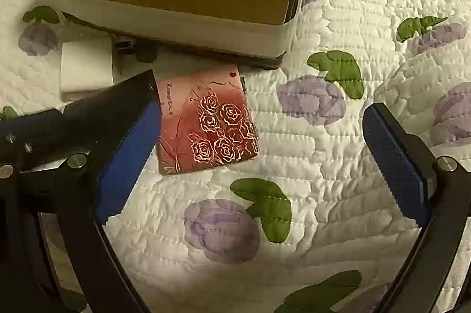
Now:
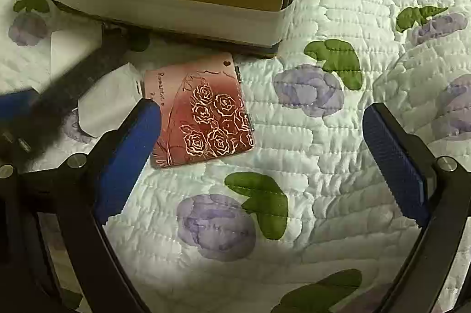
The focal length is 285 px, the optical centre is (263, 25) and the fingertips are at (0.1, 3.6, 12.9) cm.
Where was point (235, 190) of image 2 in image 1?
[241, 196]
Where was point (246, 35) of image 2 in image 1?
[251, 47]
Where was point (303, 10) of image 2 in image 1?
[306, 23]
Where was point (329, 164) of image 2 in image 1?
[331, 171]
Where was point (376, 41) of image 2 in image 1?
[377, 51]
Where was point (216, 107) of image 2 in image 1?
[222, 116]
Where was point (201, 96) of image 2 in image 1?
[208, 106]
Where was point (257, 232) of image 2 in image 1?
[261, 236]
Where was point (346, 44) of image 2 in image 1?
[348, 54]
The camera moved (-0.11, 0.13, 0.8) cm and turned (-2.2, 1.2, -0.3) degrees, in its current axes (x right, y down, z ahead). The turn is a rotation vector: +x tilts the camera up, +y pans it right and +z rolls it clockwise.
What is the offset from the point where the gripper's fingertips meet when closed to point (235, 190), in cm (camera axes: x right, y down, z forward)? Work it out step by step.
Same point in image 1: (241, 196)
Lens distortion: too large to triangulate
Depth by eye ≈ 15.0 cm
Right of the camera ≈ -1.7 cm
Down from the camera ≈ 10.0 cm
Offset = (right, down, depth) - fingertips = (-1.7, 10.0, 15.0) - (0.1, 3.6, 12.9) = (-1.8, 6.4, 2.1) cm
Between the fingers? no
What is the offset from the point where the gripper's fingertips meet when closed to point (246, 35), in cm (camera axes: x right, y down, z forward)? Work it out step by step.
Same point in image 1: (251, 47)
Lens distortion: small
With the camera's turn undone = (251, 47) rotated by (2.2, -1.2, 0.3) degrees = (245, 36)
Disparity in x = 245 - 246 = -1 px, too small to triangulate
Depth by eye ≈ 18.5 cm
Right of the camera = (x - centre x) × depth / focal length = (246 - 263) × 18.5 / 285 = -1.1 cm
Down from the camera = (y - centre y) × depth / focal length = (35 - 25) × 18.5 / 285 = 0.6 cm
Offset = (right, down, depth) - fingertips = (-1.1, 0.6, 18.5) - (0.1, 3.6, 12.9) = (-1.2, -3.0, 5.6) cm
Between the fingers? no
